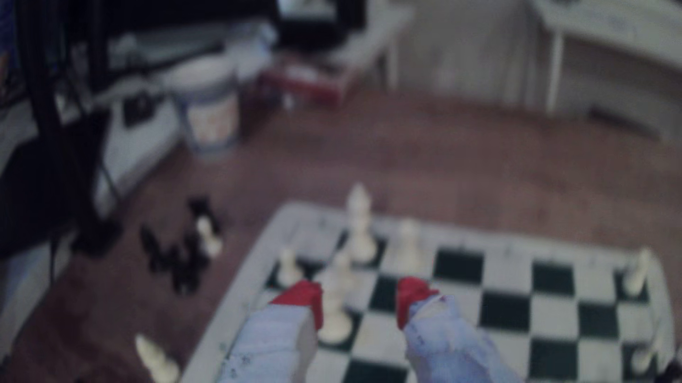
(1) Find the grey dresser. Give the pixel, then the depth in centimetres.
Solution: I don't see a grey dresser.
(2) Locate the blurred white bucket and estimate the distance from the camera (centimetres).
Solution: 212,110, 39.0 cm
